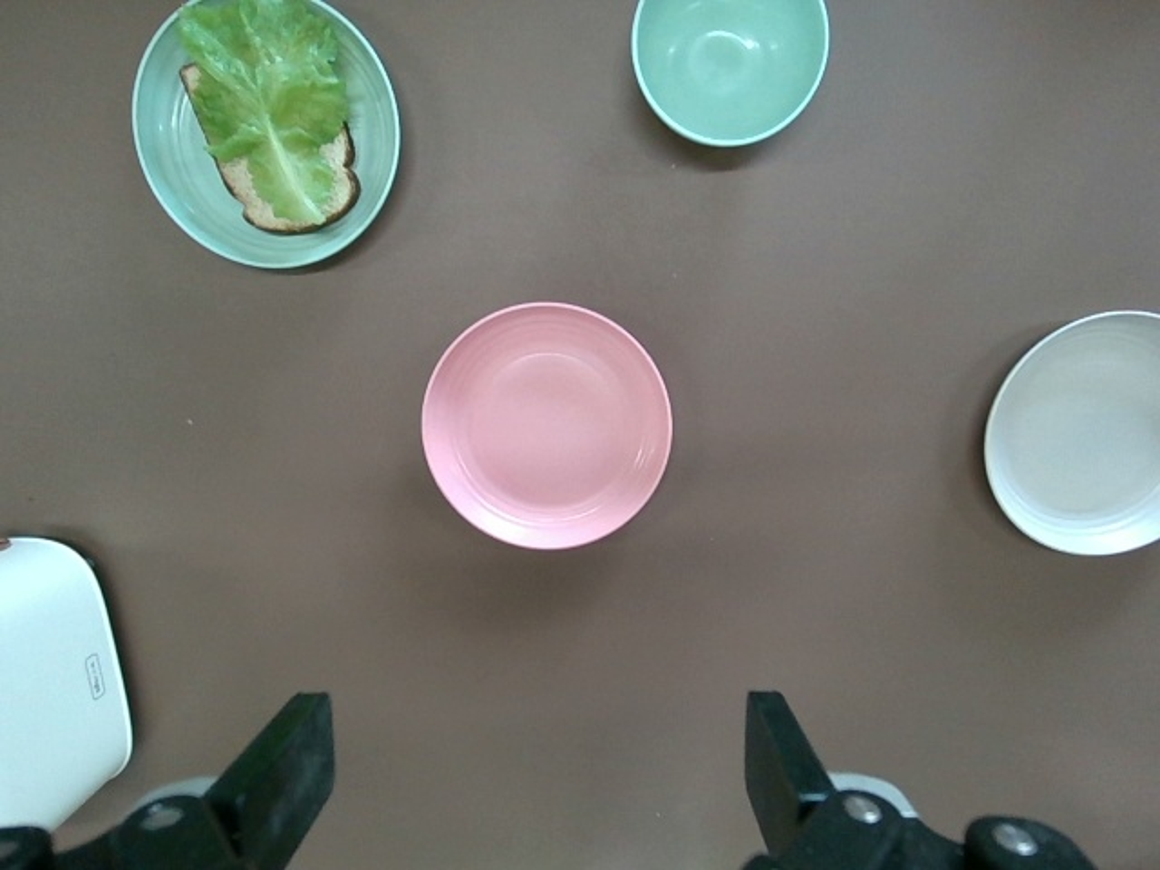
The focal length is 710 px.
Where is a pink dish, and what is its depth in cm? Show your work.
Pixel: (548, 423)
Endpoints: (421, 426), (673, 426)
Size in pixels = 673 - 421 = 252 px
True size ≈ 20.0 cm
Distance = focal length * true size / size in pixels = 710 * 20.0 / 252 = 56.3 cm
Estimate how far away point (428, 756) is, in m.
0.638
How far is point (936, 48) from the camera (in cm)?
52.0
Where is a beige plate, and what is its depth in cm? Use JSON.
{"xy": [1082, 430], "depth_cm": 56.3}
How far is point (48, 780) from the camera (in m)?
0.534
